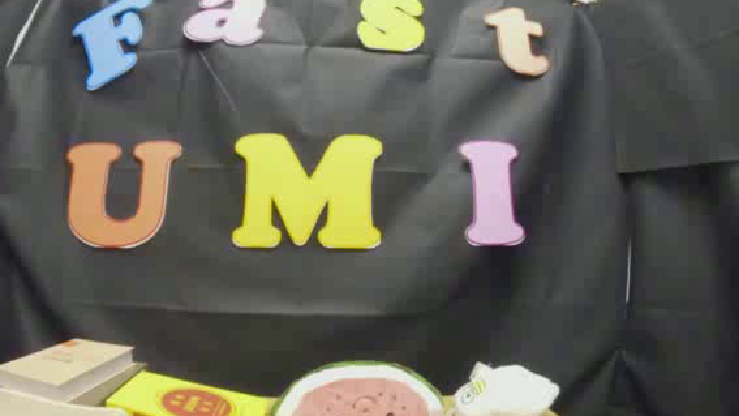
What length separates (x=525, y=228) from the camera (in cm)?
105.3

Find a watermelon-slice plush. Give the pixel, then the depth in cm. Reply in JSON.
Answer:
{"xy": [359, 399], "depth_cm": 62.1}

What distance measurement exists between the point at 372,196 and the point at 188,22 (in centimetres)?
84.7

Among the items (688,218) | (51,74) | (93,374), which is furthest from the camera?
(51,74)

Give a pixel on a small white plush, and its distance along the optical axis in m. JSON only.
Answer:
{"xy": [506, 397], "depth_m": 0.634}

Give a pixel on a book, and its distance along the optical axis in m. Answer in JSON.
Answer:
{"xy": [67, 367], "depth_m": 0.555}

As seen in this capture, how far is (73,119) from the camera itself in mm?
1019

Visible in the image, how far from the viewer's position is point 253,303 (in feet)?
3.092

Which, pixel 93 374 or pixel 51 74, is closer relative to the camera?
pixel 93 374

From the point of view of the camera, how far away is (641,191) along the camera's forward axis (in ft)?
3.345

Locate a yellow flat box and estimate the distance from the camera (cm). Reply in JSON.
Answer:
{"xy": [192, 410], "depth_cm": 57.1}

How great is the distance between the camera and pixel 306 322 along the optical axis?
94.3 centimetres

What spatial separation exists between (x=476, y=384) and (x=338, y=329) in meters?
0.379

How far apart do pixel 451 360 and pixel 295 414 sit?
0.500 meters

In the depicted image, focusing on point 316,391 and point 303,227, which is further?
point 303,227

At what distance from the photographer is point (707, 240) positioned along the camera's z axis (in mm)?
789

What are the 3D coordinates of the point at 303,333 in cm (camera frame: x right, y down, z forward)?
(-15.6, 33.4, 93.8)

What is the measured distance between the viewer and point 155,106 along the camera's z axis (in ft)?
3.444

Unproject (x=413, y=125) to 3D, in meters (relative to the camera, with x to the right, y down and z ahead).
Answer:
(0.115, -0.247, 1.078)

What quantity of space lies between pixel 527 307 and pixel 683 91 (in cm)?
83.1

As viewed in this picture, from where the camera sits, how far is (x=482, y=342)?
0.993m
